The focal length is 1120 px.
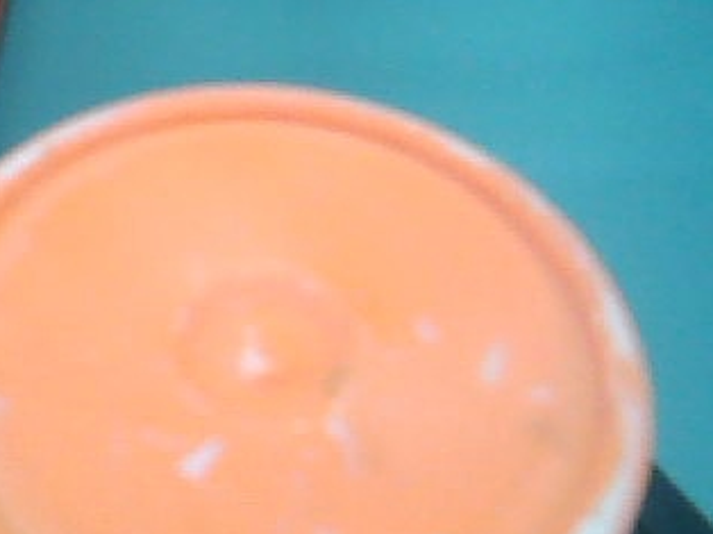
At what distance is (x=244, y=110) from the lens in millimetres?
95

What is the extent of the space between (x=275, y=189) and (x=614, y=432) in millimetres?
31

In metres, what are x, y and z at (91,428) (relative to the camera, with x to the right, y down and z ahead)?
(-0.018, 0.011, 0.078)

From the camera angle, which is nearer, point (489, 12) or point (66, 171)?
point (66, 171)

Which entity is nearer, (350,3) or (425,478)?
(425,478)

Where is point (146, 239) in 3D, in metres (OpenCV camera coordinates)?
(-0.016, -0.002, 0.088)

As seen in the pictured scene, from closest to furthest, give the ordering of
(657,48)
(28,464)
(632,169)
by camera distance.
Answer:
(28,464) → (632,169) → (657,48)

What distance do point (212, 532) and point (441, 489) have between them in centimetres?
1.6

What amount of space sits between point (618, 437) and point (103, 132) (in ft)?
0.155

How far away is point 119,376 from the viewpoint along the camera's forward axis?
3.17 inches

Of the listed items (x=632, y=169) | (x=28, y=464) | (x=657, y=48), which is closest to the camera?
(x=28, y=464)

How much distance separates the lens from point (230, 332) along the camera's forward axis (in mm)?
84

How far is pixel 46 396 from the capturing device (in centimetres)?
7.9

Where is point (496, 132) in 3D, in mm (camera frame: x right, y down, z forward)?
(220, -213, 1801)

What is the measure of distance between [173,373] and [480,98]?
1.813m

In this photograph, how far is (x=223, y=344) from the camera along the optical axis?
0.083 m

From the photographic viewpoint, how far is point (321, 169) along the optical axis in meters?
0.092

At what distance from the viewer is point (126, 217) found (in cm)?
8.8

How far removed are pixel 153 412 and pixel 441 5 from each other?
202.3 centimetres

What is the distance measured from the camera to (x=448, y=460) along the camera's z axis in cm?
8.1

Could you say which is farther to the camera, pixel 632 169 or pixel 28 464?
pixel 632 169

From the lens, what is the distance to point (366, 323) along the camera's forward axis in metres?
0.086
